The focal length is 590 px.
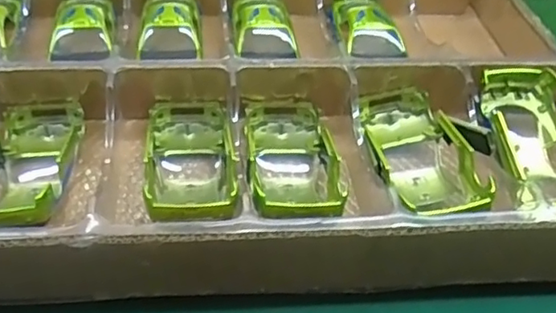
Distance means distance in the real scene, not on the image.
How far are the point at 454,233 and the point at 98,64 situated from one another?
0.25 meters

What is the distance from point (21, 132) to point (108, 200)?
93mm

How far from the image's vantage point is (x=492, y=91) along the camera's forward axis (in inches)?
16.87

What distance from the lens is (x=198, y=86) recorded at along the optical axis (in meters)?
0.41

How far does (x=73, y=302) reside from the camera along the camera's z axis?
0.31 metres

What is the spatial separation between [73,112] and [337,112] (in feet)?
0.60

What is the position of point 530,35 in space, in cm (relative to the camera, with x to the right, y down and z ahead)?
(19.6, -9.4, 47.7)

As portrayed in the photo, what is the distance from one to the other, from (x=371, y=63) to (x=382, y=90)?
24 millimetres

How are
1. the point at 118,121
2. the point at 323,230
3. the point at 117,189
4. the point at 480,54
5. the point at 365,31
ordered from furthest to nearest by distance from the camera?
the point at 480,54, the point at 365,31, the point at 118,121, the point at 117,189, the point at 323,230

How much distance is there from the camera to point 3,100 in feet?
1.26

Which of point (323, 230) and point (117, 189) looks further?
point (117, 189)

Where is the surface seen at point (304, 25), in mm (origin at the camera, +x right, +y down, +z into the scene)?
(23, -114, 519)

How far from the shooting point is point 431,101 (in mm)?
419

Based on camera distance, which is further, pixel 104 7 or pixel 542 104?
pixel 104 7

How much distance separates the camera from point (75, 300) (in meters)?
0.31

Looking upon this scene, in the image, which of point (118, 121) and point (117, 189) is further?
point (118, 121)

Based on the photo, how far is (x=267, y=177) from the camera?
38.2cm

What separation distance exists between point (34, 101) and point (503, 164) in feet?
1.02

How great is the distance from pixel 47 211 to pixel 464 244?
22.0 cm

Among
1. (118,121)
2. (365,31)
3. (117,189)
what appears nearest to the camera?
(117,189)

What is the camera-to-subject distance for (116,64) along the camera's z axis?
390 mm

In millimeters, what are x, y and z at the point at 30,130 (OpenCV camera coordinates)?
(-169, -18, 397)

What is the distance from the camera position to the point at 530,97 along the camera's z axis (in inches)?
16.75
